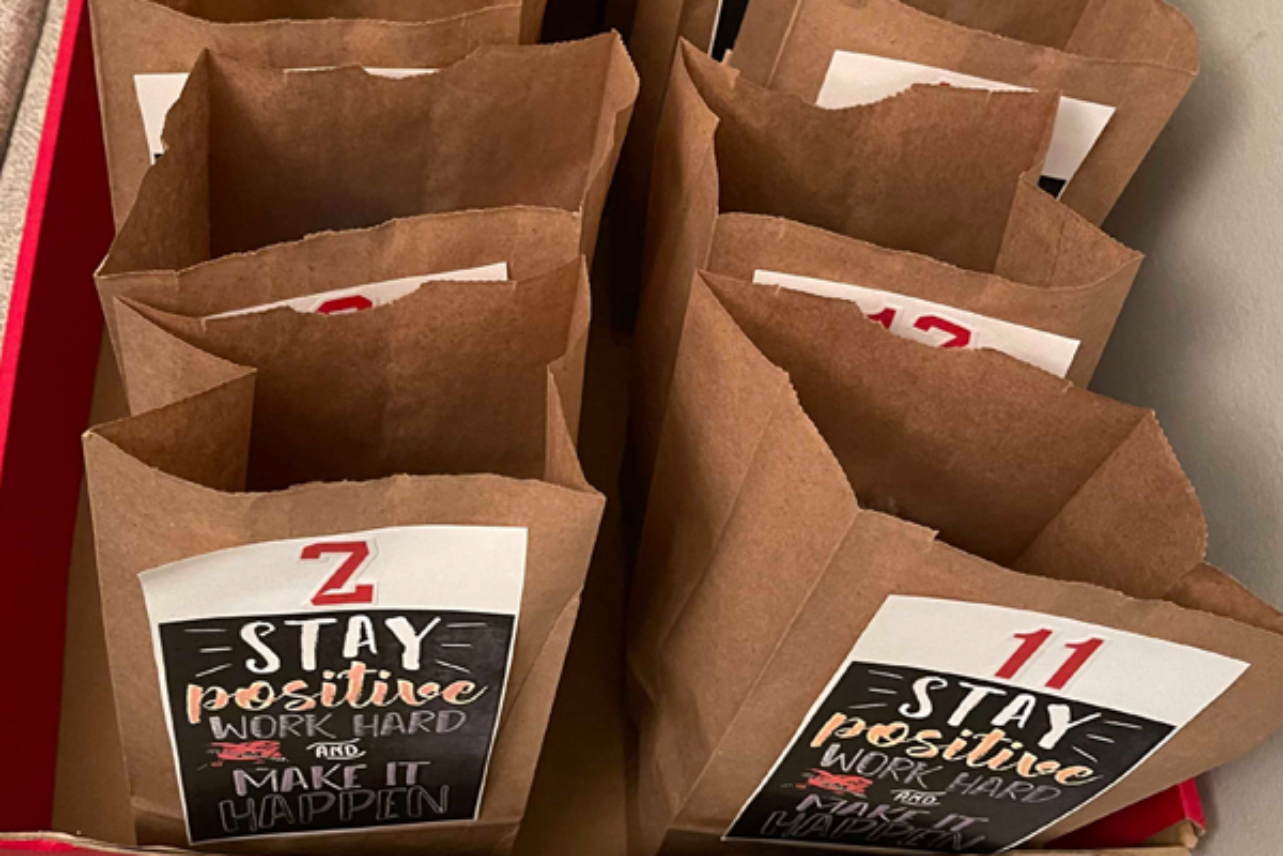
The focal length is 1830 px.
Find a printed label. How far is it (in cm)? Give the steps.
Pixel: (336, 677)
Opposite edges: (169, 732), (516, 613)
Size in pixels = sqrt((516 - 169)^2 + (732 - 613)^2) = 367 px
True size ≈ 9.5 cm
Distance = focal length * true size / size in pixels = 1830 * 9.5 / 367 = 47.4 cm
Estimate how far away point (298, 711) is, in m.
0.48
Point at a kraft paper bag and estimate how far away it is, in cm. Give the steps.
Pixel: (368, 180)
Opposite edges: (125, 223), (629, 112)
Size in pixels = sqrt((629 - 125)^2 + (223 - 112)^2) = 516 px
True size ≈ 15.3 cm
Distance = focal length * true size / size in pixels = 1830 * 15.3 / 516 = 54.3 cm
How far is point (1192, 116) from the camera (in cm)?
60.3
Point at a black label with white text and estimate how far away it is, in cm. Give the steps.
Pixel: (941, 762)
Opposite edges: (740, 814), (1172, 728)
Size in pixels = sqrt((1172 - 740)^2 + (814 - 728)^2) = 440 px
True size ≈ 12.3 cm
Distance = focal length * true size / size in pixels = 1830 * 12.3 / 440 = 51.2 cm
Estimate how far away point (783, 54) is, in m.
0.57
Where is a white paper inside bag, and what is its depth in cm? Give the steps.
Pixel: (937, 322)
Opposite edges: (753, 274), (1070, 356)
Size in pixels = sqrt((1070 - 753)^2 + (356 - 274)^2) = 327 px
True size ≈ 9.3 cm
Distance = focal length * true size / size in pixels = 1830 * 9.3 / 327 = 52.0 cm
